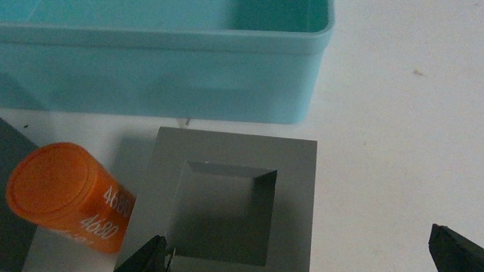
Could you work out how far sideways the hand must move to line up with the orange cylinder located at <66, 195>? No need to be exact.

Left: 11 centimeters

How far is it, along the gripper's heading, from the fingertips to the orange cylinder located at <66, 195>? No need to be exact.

6 centimeters

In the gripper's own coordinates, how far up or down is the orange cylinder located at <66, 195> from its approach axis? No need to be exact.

Down: 3 centimeters

